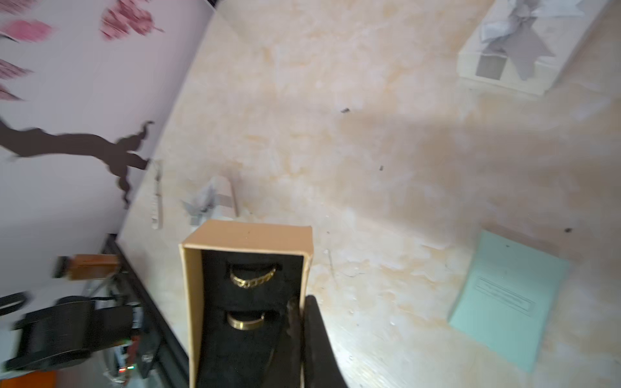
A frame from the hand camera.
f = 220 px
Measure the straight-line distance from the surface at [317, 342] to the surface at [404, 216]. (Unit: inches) 7.7 in
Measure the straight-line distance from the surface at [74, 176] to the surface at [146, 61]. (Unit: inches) 13.1 in
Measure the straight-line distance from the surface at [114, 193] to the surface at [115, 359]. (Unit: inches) 15.4 in
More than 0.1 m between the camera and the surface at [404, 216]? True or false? true
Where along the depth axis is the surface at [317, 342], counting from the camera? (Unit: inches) 2.8 in
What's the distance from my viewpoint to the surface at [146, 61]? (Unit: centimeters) 59.4 cm
